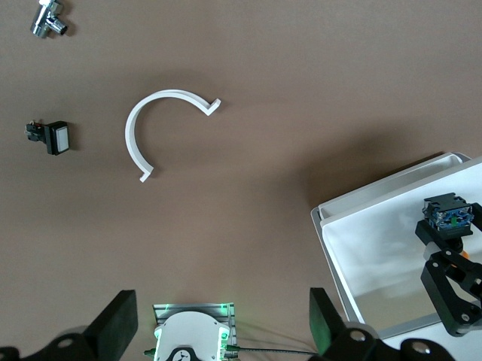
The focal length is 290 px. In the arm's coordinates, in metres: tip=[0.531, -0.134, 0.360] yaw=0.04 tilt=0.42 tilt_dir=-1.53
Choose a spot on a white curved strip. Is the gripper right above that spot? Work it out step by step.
White curved strip: at (190, 97)
Where the gripper would land: (235, 115)
Error right in the picture ≈ -0.069 m
Error up in the picture ≈ 0.035 m
Picture right, in the arm's axes = (cos(yaw), sin(yaw)) = (cos(0.04), sin(0.04)) = (0.999, 0.040)
Picture up, in the arm's axes = (-sin(yaw), cos(yaw)) = (-0.040, 0.999)
Move = error right · picture right + error up · picture up = -0.069 · (0.999, 0.040) + 0.035 · (-0.040, 0.999) = (-0.070, 0.032) m
Goal = tip + move = (0.531, -0.134) + (-0.070, 0.032) = (0.461, -0.102) m
Length of the move = √((-0.070)² + 0.032²) = 0.077 m
Lined up (within 0.02 m)? 0.077 ≥ 0.02, so no
